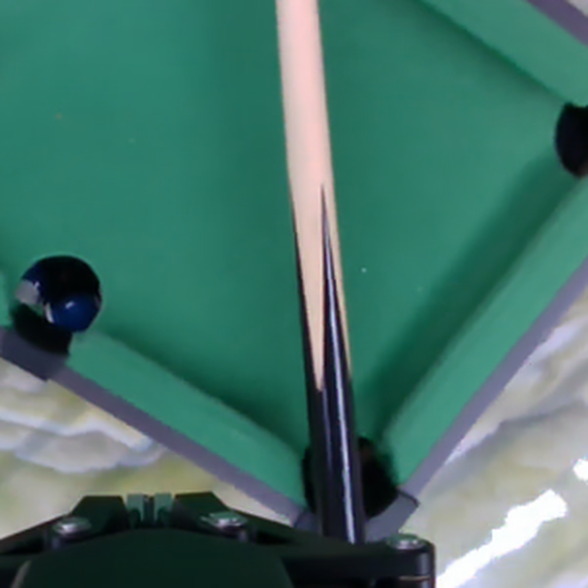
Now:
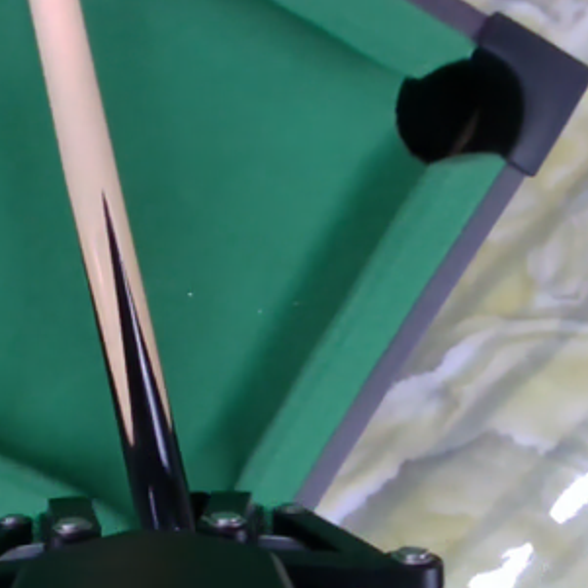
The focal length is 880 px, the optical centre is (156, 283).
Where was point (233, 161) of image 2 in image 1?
[414, 161]
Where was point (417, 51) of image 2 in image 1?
[585, 85]
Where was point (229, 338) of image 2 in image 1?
[391, 309]
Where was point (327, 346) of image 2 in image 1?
[478, 322]
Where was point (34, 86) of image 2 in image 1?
[257, 87]
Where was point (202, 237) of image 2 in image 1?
[380, 223]
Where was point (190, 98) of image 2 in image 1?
[385, 107]
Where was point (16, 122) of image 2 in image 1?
[239, 115]
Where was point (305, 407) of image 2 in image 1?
[454, 370]
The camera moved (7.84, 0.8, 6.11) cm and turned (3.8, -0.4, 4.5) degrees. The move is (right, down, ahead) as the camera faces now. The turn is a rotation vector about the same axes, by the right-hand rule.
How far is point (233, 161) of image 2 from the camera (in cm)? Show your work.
Match in image 1: (414, 161)
Lens distortion: small
With the camera's turn undone = (414, 161) rotated by (-3.8, 0.4, -4.5) degrees = (411, 200)
Shift in x = 411 - 233 = 178 px
Pixels from centre = 411 - 156 = 255 px
Depth = (focal length * move right - pixels from centre * move ahead) / shift = (880 * 7.84 - 255 * 6.11) / 178 = (6899.2 - 1558.05) / 178 = 5341.15 / 178 = 30.0 cm
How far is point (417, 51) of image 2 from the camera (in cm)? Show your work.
Match in image 1: (585, 85)
Lens distortion: small
With the camera's turn undone = (585, 85) rotated by (-3.8, 0.4, -4.5) degrees = (572, 112)
Shift in x = 572 - 417 = 155 px
Pixels from centre = 572 - 156 = 416 px
Depth = (focal length * move right - pixels from centre * move ahead) / shift = (880 * 7.84 - 416 * 6.11) / 155 = (6899.2 - 2541.76) / 155 = 4357.44 / 155 = 28.1 cm
